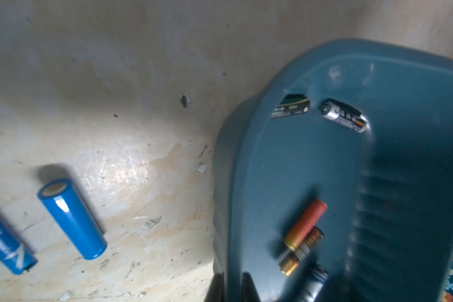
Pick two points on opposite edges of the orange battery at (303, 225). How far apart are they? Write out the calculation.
Real span ≈ 4.2 cm
Edges: (287, 246), (322, 201)
Span in pixels = √((322 - 287)² + (246 - 201)²) = 57 px
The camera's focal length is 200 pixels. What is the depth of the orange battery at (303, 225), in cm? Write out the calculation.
Depth = focal length · real span / span in pixels = 200 · 4.2 / 57 = 14.7 cm
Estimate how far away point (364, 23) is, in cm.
14.3
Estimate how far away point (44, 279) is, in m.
0.13
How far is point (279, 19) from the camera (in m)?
0.11
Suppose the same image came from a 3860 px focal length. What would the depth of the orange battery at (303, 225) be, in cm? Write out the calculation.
Depth = focal length · real span / span in pixels = 3860 · 4.2 / 57 = 284.4 cm
